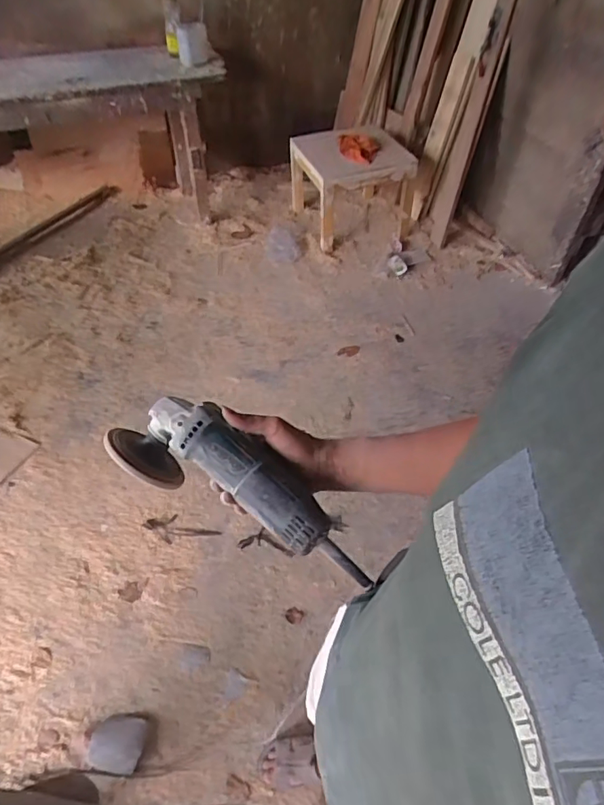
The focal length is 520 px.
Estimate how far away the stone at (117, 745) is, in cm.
132.0
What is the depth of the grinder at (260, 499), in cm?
58.8
